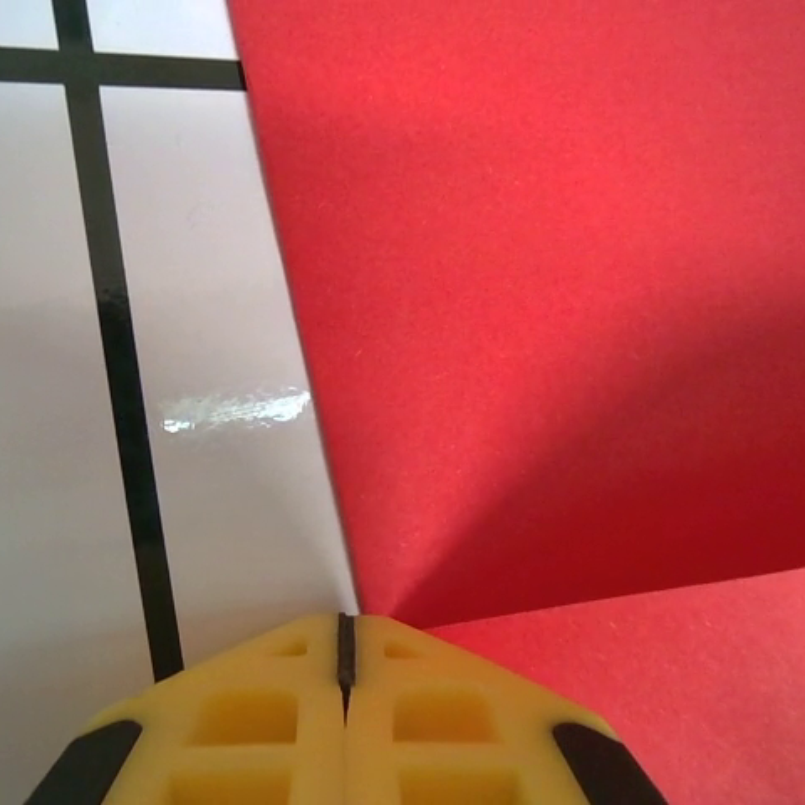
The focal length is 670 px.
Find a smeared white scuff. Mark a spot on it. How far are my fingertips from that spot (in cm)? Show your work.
Where the fingertips would meet: pixel (347, 648), depth ≈ 9.4 cm
Smeared white scuff: pixel (260, 410), depth ≈ 8.9 cm
Ahead = object depth - fingertip depth = 8.9 - 9.4 = -0.5 cm
Right of the fingertips ≈ -1.2 cm
Down from the fingertips ≈ -3.4 cm
Distance = √(ahead² + right² + down²) = √((-0.5)² + (-1.2)² + (-3.4)²) = 3.6 cm
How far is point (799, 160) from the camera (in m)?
0.126
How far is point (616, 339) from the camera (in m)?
0.111
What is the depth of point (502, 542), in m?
0.103
